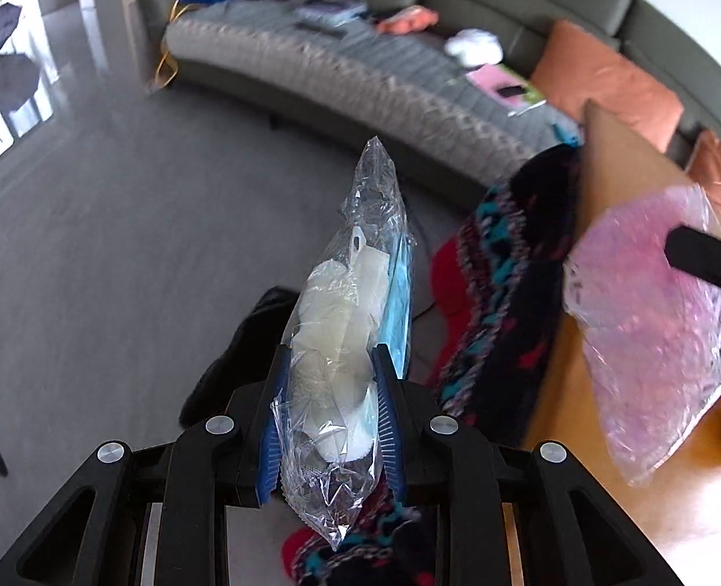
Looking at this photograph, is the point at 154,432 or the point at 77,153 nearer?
the point at 154,432

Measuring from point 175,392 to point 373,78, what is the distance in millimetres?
913

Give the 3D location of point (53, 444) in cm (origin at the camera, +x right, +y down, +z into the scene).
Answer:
(-76.3, 39.8, 60.1)

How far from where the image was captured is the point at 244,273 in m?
0.930

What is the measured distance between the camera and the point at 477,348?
0.526 m

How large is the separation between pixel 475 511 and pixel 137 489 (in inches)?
2.74

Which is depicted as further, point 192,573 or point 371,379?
point 371,379

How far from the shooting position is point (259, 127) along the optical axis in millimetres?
1224

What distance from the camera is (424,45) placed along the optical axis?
36.79 inches

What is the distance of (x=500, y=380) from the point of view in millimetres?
370

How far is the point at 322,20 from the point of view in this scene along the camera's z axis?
3.014 ft

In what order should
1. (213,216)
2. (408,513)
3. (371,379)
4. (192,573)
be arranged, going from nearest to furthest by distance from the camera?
(192,573) < (371,379) < (408,513) < (213,216)

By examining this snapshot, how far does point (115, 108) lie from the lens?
3.985 ft

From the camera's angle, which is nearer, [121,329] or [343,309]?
[343,309]

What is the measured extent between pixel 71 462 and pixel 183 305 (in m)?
0.527

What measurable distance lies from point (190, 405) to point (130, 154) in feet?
3.510

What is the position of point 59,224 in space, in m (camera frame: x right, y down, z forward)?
(-1.033, -0.230, 0.901)

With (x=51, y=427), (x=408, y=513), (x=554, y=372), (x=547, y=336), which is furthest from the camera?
(x=51, y=427)

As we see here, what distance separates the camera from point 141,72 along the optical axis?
1.118 meters

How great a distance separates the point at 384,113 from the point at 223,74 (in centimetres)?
62.4

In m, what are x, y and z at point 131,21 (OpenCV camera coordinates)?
(-0.898, -1.095, 0.909)

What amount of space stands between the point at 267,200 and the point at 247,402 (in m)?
1.058

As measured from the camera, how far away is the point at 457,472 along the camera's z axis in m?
0.063
